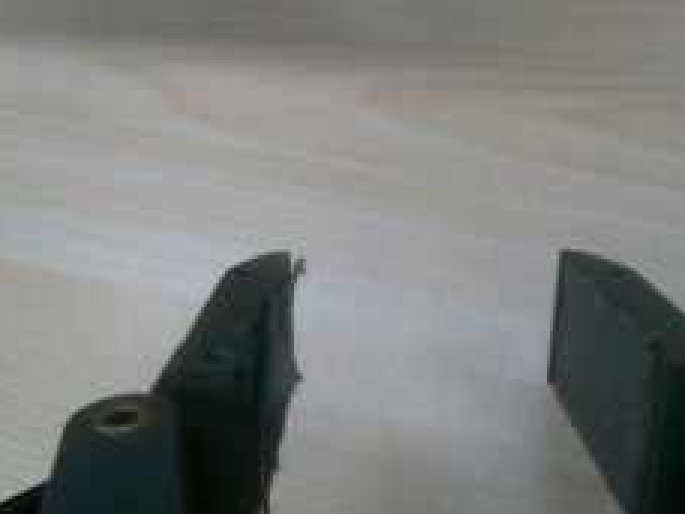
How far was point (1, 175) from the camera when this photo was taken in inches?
7.56

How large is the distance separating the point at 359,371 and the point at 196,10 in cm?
12.8

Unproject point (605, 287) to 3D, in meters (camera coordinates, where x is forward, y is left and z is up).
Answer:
(0.084, -0.035, -0.004)

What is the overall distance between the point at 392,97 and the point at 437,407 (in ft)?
0.265

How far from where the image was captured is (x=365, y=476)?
12.9cm

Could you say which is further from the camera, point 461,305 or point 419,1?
point 419,1

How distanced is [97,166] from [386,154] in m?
0.082

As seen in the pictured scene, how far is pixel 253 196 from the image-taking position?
0.543ft

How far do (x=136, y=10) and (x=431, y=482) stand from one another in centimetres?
17.0

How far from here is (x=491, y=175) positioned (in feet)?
0.496

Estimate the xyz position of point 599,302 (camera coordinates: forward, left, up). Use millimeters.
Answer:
(83, -33, -6)

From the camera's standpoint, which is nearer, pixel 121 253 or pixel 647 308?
pixel 647 308

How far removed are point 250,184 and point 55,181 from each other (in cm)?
6.0

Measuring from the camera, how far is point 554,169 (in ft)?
0.484

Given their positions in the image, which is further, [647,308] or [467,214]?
[467,214]

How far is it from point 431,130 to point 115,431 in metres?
0.116

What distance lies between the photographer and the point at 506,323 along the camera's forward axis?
13.5cm

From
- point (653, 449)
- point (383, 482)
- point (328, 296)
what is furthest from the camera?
point (328, 296)

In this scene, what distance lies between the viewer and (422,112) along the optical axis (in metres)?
0.164

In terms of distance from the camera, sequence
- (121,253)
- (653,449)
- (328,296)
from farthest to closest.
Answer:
(121,253) > (328,296) > (653,449)

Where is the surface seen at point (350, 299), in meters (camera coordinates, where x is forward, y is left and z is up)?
(0.147, -0.002, -0.009)

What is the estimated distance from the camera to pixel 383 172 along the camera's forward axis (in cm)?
15.9

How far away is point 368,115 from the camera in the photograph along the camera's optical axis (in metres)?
0.168
